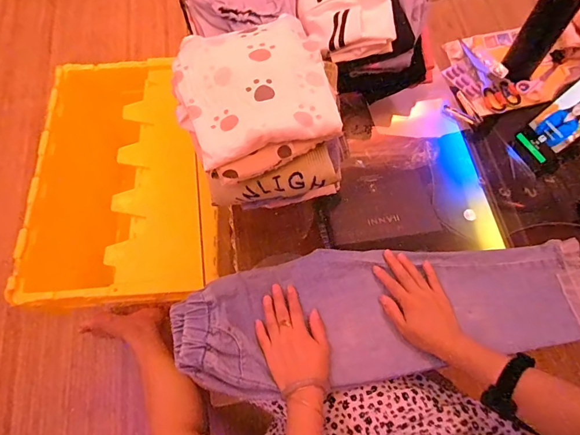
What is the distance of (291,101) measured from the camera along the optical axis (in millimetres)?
458

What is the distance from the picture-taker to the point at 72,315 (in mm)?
1005

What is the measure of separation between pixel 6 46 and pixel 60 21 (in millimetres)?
208

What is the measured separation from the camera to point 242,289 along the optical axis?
1.904 feet

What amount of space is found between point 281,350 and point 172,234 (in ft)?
1.353

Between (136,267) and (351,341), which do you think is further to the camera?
(136,267)

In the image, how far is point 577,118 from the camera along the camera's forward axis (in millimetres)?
600

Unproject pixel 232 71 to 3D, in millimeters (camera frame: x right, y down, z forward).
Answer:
(-69, -178, 472)

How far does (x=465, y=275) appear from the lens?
59.1 cm

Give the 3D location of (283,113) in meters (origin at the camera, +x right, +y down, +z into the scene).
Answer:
(-0.007, -0.121, 0.449)

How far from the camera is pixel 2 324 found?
104.7 cm

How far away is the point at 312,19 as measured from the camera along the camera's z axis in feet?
2.234

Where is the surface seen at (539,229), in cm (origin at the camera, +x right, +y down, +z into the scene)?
(53.6, 2.6, 79.7)

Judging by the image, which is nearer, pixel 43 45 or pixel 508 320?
pixel 508 320

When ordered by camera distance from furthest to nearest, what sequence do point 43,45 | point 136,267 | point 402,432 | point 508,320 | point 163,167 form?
point 43,45, point 163,167, point 136,267, point 508,320, point 402,432

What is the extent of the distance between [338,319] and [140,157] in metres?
0.596

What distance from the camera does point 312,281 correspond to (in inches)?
23.72

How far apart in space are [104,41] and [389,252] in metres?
1.390

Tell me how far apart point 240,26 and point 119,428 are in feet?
3.176

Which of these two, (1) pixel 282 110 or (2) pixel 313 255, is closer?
(1) pixel 282 110

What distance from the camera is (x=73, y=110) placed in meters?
0.956

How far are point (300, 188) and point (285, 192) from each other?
21 mm

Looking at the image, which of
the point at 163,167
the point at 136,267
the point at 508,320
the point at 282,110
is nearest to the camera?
the point at 282,110
